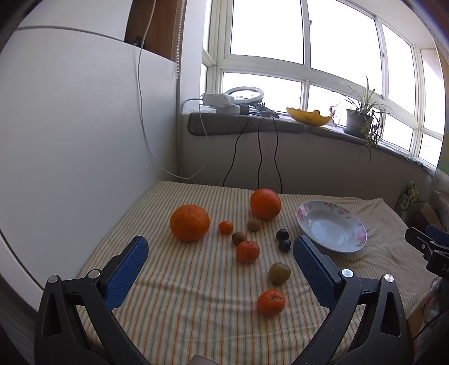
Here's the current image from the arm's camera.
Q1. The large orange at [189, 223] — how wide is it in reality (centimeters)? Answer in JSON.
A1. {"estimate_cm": 7.1}

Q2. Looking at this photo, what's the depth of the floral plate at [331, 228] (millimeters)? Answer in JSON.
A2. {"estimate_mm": 323}

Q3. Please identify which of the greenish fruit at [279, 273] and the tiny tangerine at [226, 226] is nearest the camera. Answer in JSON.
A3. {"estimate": "greenish fruit"}

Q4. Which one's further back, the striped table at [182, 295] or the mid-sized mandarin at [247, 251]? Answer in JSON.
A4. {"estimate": "mid-sized mandarin"}

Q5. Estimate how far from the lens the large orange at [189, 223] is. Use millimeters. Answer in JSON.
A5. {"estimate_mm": 277}

